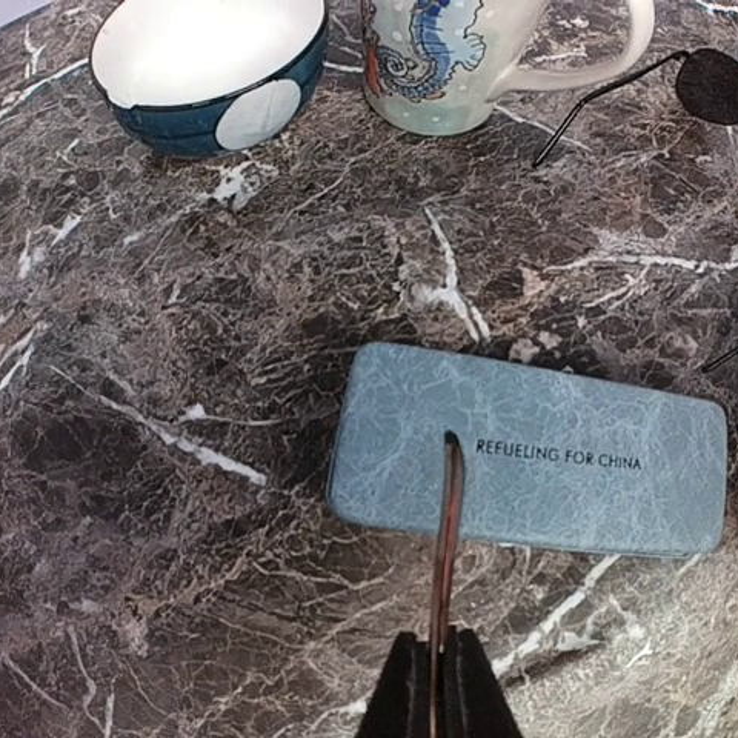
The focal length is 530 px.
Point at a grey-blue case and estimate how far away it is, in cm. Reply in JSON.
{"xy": [580, 462], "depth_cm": 18.8}
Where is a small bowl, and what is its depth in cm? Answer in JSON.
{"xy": [200, 77], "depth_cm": 18.3}
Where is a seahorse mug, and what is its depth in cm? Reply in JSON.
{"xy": [440, 57], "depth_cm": 19.8}
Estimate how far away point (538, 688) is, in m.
0.20
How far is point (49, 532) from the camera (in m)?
0.18
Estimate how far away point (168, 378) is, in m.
0.21
